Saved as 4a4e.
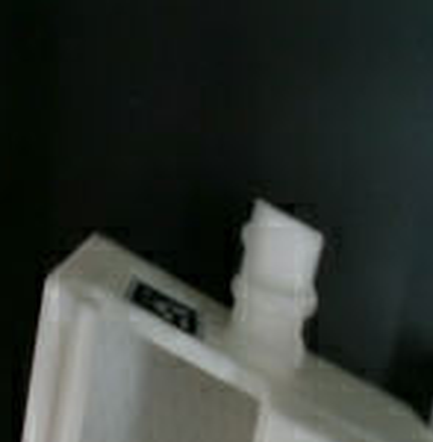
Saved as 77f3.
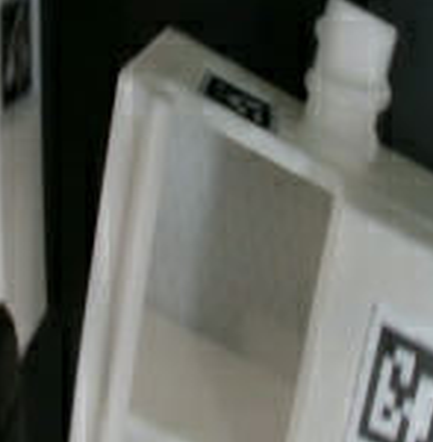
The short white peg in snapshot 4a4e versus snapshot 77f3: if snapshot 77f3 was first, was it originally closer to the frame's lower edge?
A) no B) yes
A
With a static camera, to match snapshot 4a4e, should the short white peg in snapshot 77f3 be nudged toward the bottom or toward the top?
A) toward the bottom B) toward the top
A
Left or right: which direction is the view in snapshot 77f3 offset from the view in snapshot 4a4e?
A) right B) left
B
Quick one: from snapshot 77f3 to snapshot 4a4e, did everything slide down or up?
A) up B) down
B
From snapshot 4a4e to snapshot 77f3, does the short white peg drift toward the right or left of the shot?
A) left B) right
B
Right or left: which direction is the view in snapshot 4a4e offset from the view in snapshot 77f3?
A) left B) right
B
